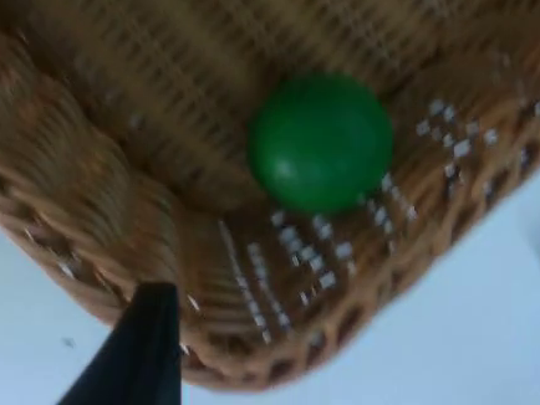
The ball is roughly 41 millimetres across.
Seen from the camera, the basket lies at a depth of 229 millimetres.
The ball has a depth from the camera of 217 millimetres.
